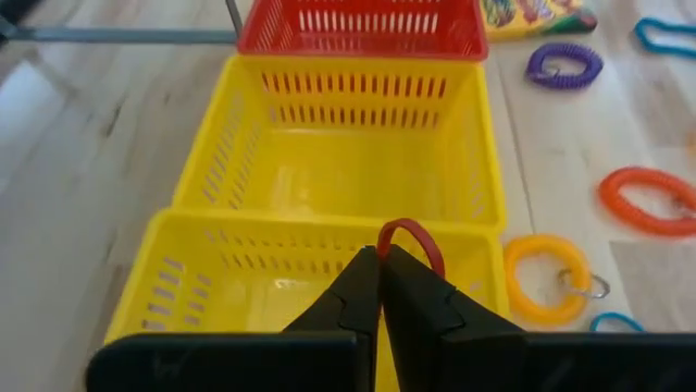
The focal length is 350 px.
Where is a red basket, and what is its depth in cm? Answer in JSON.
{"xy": [431, 28], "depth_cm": 29.4}
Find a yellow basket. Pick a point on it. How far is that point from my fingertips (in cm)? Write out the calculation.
Where the fingertips would meet: pixel (383, 261), depth ≈ 11.0 cm
Yellow basket: pixel (339, 136), depth ≈ 25.1 cm
Forward = object depth - fingertip depth = 25.1 - 11.0 = 14.1 cm
Right of the fingertips ≈ -1.8 cm
Down from the fingertips ≈ -6.4 cm
Straight-line distance = √(forward² + right² + down²) = √(14.1² + (-1.8)² + (-6.4)²) = 15.6 cm
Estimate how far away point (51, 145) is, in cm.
26.0
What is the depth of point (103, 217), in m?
0.227
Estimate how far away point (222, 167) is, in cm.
19.8
